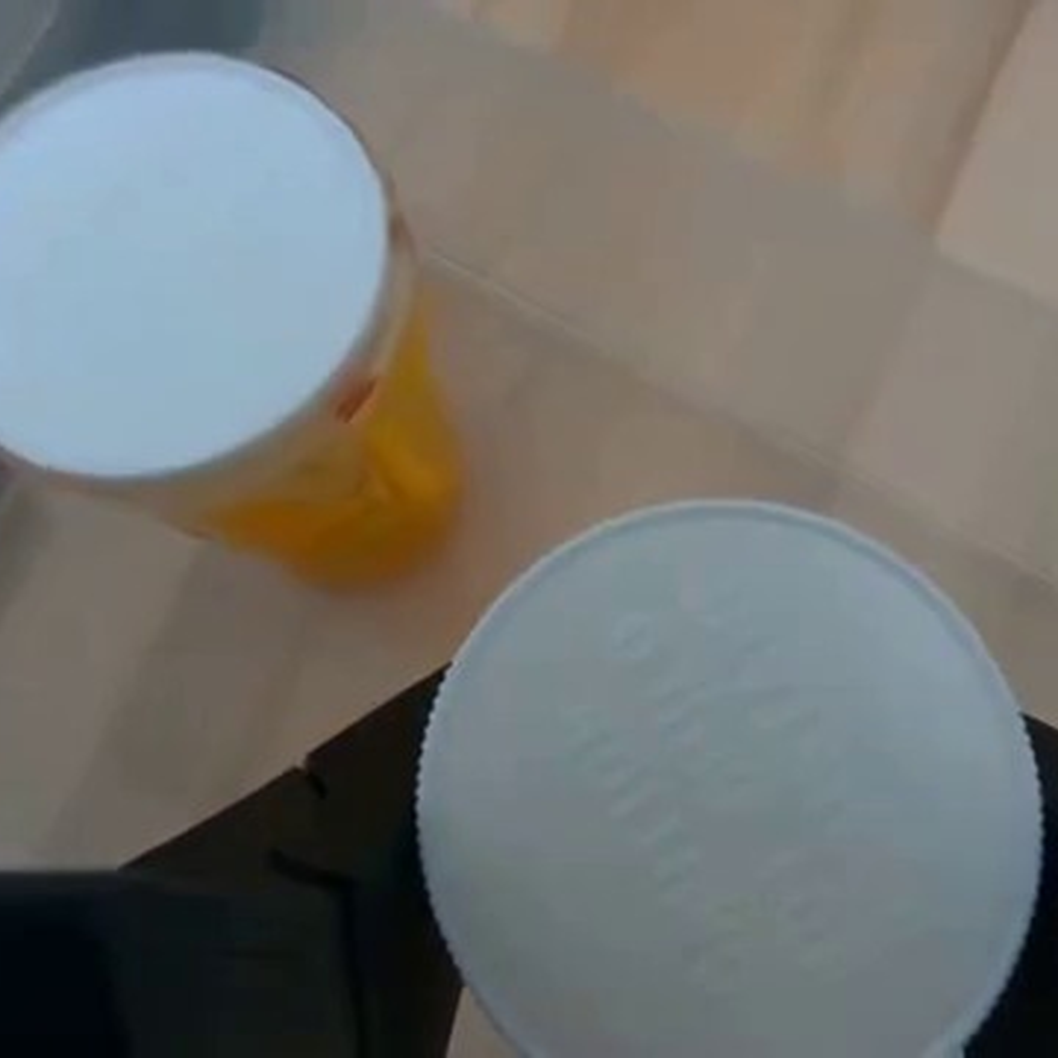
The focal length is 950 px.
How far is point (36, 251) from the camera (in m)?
0.09
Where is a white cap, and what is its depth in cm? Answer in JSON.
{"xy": [733, 797], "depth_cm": 7.3}
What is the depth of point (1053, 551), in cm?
15.7
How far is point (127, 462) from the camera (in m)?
0.09
